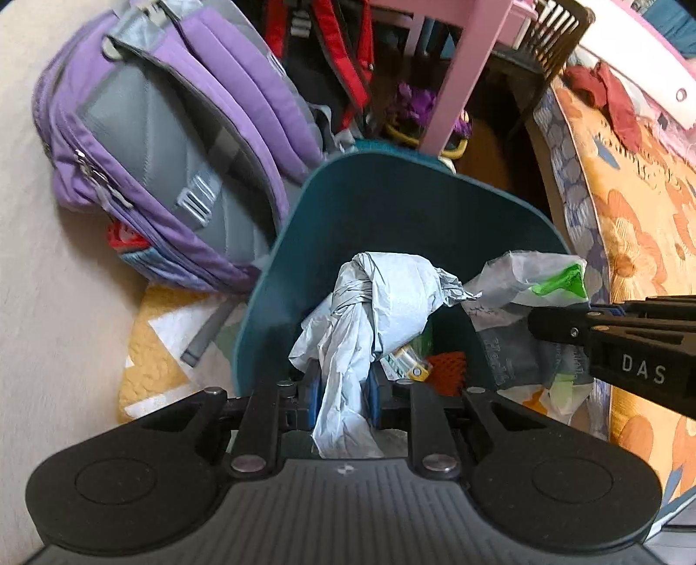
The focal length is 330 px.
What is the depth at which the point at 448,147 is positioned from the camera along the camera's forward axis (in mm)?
736

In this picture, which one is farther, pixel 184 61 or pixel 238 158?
pixel 238 158

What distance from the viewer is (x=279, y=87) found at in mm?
340

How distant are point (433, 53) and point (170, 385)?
5.964 feet

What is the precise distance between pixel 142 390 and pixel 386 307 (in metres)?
0.435

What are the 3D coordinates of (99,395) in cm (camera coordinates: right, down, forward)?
(-35.5, 15.2, 35.8)

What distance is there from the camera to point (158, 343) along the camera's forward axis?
0.429 metres

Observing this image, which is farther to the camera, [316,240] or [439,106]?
[439,106]

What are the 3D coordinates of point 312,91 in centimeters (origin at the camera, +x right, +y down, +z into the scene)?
(-5.3, -34.5, 48.6)

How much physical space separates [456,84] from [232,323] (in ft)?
1.962

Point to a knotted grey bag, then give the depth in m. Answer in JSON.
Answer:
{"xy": [375, 305], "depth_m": 0.141}

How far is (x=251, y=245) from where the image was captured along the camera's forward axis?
1.310 ft

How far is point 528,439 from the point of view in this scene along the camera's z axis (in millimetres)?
62

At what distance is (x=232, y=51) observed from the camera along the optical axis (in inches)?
10.87

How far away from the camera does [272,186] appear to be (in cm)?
34.7

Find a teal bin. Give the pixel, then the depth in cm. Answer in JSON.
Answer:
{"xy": [392, 205], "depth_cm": 27.3}

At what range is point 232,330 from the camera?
0.456 m

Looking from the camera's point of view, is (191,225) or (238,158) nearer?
(191,225)

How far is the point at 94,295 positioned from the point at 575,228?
3.533 ft
